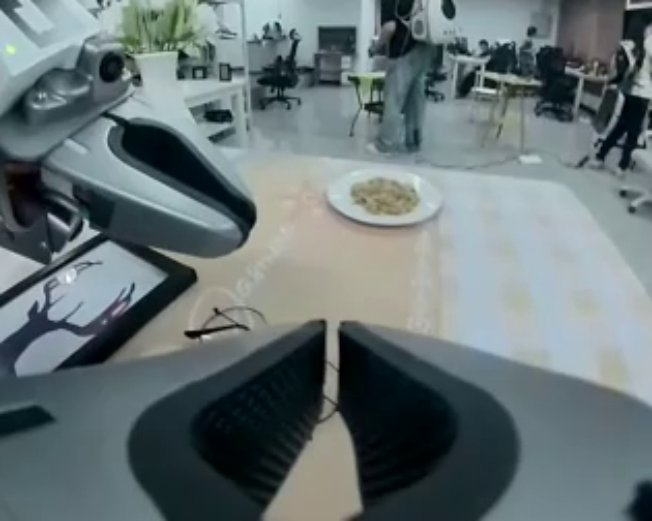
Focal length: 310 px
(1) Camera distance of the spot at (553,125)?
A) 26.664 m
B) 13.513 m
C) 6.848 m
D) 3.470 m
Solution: D
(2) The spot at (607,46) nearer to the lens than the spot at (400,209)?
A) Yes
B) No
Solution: B
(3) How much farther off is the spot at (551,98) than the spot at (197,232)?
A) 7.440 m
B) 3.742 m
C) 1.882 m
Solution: B
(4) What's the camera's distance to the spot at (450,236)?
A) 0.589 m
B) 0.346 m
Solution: B
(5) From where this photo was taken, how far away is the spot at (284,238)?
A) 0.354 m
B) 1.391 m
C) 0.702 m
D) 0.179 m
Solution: A
